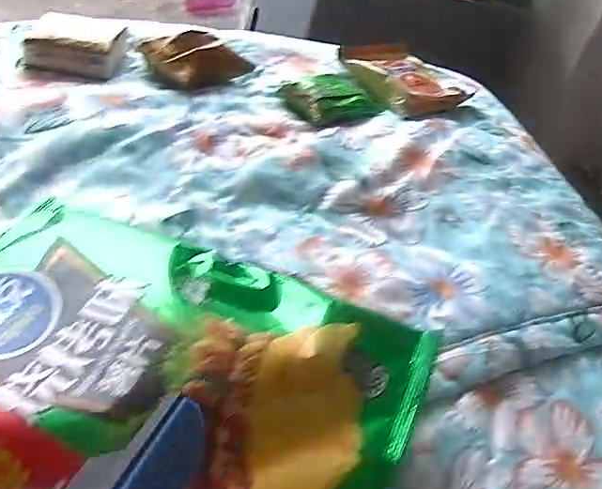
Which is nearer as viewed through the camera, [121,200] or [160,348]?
[160,348]

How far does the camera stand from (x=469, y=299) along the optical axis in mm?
318

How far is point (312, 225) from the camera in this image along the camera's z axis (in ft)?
1.142

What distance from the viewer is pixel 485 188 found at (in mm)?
407

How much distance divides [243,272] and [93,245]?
2.78 inches

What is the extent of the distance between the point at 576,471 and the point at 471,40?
3.812 feet

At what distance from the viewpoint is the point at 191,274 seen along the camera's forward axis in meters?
0.247

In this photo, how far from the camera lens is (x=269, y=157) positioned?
37.4cm

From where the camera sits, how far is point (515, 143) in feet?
1.547

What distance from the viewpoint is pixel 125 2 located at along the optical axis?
1705 mm

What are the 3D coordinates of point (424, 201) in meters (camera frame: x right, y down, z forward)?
(0.082, -0.029, 0.378)

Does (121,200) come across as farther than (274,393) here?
Yes

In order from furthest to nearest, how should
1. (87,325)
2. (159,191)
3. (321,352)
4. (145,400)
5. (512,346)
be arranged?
(159,191) → (512,346) → (321,352) → (87,325) → (145,400)

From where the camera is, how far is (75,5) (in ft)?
5.364

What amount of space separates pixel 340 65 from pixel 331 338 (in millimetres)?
327

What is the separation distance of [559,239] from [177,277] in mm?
276

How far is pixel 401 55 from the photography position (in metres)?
0.542

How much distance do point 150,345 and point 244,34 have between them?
0.385 metres

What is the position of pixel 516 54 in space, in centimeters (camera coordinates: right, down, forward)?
(56.1, -51.5, 141.4)

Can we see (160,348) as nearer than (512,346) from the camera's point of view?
Yes

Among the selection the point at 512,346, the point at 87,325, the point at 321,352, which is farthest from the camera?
the point at 512,346

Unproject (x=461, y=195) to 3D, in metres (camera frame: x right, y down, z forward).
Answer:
(0.111, -0.034, 0.391)

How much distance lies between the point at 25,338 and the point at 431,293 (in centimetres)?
21.7
